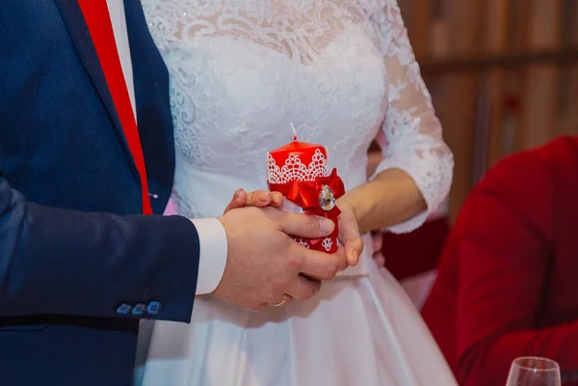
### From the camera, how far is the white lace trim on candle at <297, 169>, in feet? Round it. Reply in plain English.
Its depth is about 5 feet.

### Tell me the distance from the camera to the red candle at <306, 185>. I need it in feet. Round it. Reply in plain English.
Roughly 5 feet from the viewpoint.

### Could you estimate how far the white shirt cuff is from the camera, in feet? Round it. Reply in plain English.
I'd say 4 feet.

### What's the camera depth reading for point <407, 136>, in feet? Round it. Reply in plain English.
Close to 6 feet.

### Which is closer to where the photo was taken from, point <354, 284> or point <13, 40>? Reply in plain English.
The nearer one is point <13, 40>.

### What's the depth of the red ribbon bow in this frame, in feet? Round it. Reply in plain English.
It's 5 feet away.

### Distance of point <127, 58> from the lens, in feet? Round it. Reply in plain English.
That's 5 feet.

